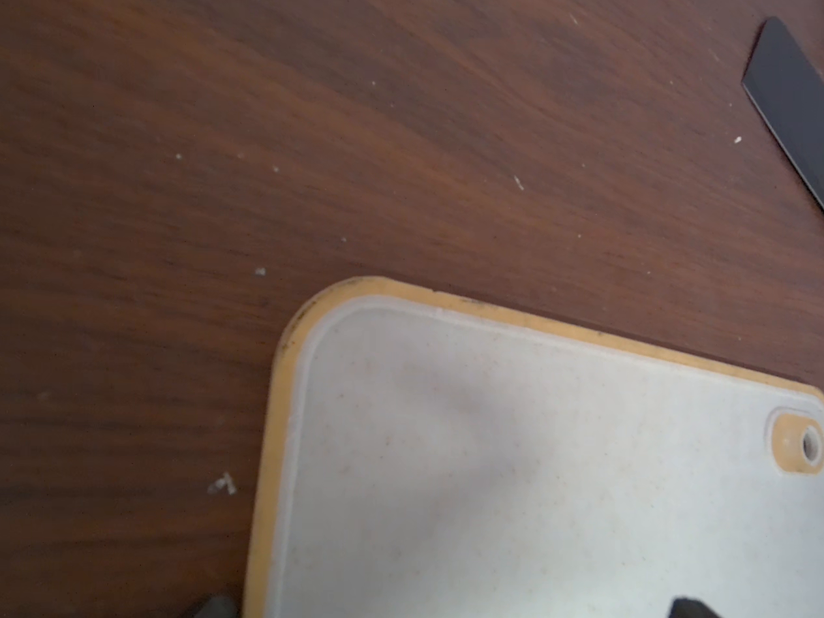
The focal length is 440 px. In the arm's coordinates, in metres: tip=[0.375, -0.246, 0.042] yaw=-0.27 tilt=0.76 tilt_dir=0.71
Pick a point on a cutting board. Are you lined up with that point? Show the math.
Cutting board: pixel (520, 476)
Spot straight below the gripper: (411, 573)
Gap right in the picture ~ 0.035 m
Gap up in the picture ~ 0.021 m
Picture right, in the arm's axes = (cos(yaw), sin(yaw)) = (cos(-0.27), sin(-0.27)) = (0.964, -0.267)
Picture up, in the arm's axes = (-sin(yaw), cos(yaw)) = (0.267, 0.964)
Move = gap right * picture right + gap up * picture up = 0.035 * (0.964, -0.267) + 0.021 * (0.267, 0.964) = (0.039, 0.011) m
New position = tip + move = (0.375, -0.246) + (0.039, 0.011) = (0.414, -0.235) m
Distance to move = sqrt(0.039**2 + 0.011**2) = 0.041 m
Lined up (within 0.02 m)? 0.041 >= 0.02, so no
